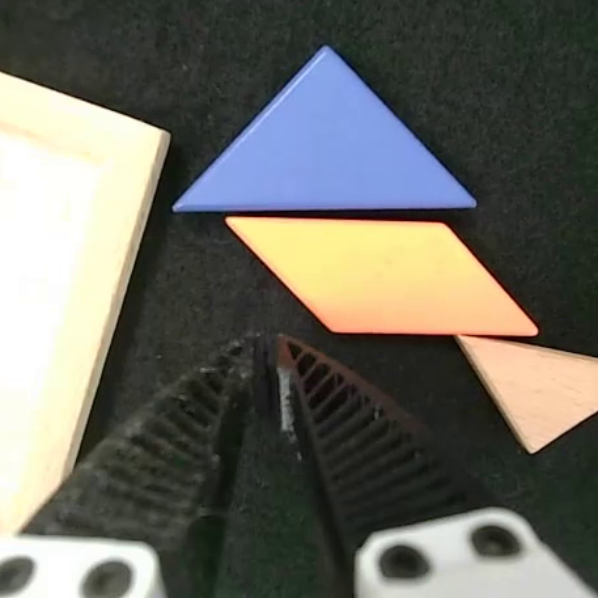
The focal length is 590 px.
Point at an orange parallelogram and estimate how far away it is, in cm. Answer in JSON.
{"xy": [380, 275], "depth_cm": 13.4}
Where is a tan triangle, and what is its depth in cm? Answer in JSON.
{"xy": [550, 386], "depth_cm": 14.2}
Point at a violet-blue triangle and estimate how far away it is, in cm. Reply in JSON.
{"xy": [327, 147], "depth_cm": 13.0}
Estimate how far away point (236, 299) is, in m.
0.142
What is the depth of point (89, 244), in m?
0.136
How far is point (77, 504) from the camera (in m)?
0.085
